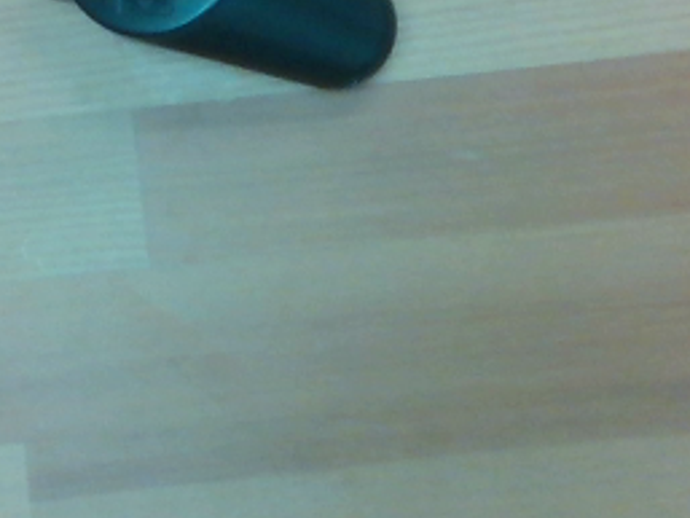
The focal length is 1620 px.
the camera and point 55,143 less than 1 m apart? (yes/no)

yes

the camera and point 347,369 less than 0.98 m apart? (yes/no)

yes

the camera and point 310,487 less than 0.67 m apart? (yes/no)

yes

